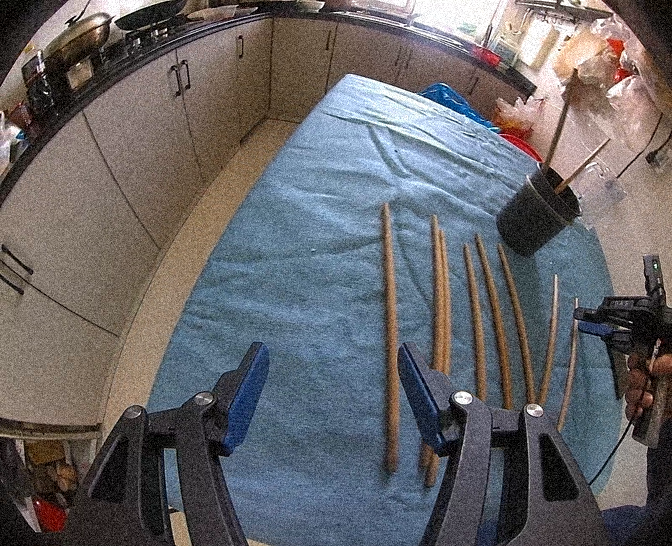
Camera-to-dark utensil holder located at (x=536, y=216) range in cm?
~22.1 cm
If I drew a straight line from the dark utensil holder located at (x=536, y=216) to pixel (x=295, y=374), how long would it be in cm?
~29.6 cm
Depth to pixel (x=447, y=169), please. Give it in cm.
~31.2 cm
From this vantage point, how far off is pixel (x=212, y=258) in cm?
~19.7 cm
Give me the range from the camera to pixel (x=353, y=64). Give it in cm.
~101.8 cm
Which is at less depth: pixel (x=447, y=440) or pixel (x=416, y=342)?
pixel (x=447, y=440)
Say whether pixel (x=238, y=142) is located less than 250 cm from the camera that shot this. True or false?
true
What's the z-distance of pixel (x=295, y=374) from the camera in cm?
~17.1 cm
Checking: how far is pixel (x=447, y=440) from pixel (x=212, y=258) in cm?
~20.2 cm
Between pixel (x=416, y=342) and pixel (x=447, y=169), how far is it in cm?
~25.3 cm
